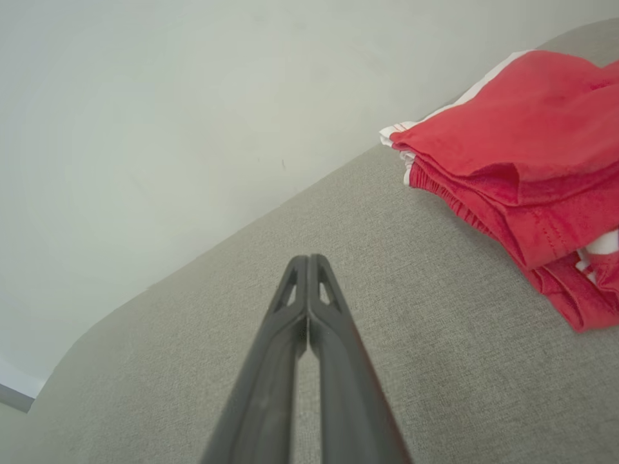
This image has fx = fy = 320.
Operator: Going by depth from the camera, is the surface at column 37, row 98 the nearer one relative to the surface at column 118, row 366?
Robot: No
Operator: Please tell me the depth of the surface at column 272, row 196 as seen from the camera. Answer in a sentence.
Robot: The camera's distance to the surface at column 272, row 196 comes out to 66.4 centimeters.
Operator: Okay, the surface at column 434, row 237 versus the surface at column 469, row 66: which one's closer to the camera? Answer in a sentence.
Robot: In this photo, of the surface at column 434, row 237 and the surface at column 469, row 66, the one closer to the camera is the surface at column 434, row 237.
